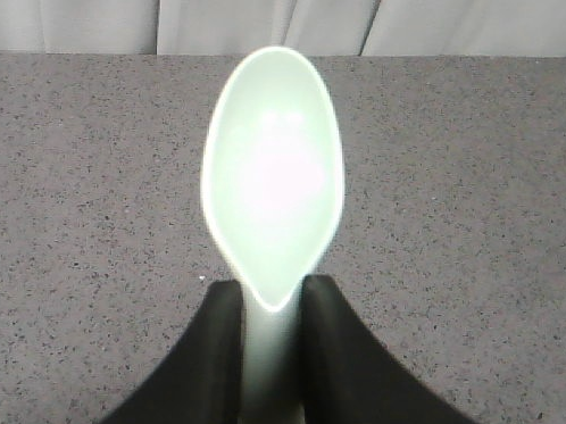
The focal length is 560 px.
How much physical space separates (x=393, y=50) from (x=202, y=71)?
8.74 inches

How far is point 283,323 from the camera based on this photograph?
0.112 m

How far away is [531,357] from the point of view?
1.479ft

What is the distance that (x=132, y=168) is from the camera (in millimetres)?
483

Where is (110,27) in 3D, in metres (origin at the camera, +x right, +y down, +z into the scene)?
(-0.168, -0.180, 0.537)

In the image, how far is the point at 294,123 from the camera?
5.18 inches

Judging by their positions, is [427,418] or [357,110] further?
[357,110]

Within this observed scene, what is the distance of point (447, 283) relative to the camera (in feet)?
1.561

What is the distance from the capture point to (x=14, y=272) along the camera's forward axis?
40.9 cm

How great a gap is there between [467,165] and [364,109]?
0.116 meters

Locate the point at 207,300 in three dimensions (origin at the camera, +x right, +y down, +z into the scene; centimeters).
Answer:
(-1.4, 1.7, 10.7)

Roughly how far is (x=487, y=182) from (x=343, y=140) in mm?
144

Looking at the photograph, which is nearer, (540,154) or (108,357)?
(108,357)

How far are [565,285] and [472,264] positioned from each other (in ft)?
0.268

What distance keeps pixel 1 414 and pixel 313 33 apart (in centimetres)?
44.4

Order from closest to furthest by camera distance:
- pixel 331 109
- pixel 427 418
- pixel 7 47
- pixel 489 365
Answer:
pixel 427 418 < pixel 331 109 < pixel 489 365 < pixel 7 47

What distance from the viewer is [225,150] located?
13.3 centimetres

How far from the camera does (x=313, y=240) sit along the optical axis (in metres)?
0.126

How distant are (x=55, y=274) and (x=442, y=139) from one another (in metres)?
0.388

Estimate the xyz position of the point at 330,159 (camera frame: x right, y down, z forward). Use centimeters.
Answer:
(1.1, -1.2, 13.0)

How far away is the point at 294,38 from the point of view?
592mm

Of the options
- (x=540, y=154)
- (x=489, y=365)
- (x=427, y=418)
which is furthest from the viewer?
(x=540, y=154)

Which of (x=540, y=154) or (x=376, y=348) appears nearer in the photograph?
(x=376, y=348)
